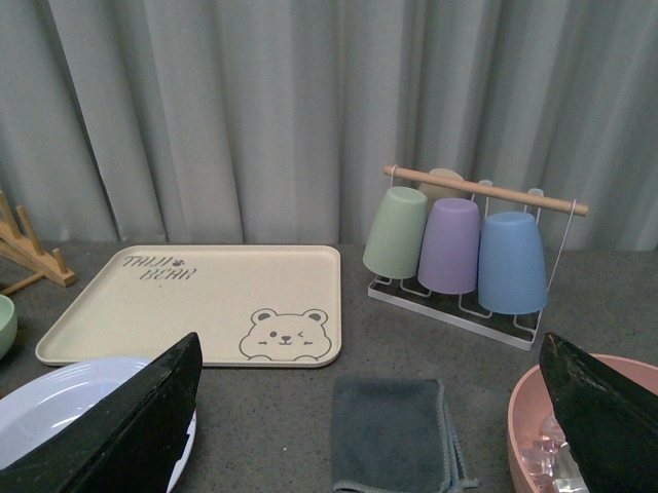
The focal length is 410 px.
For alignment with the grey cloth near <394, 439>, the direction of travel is right.
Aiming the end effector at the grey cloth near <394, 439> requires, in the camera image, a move down.
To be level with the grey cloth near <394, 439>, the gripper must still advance 18 cm.
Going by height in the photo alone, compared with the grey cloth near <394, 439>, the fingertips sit higher.
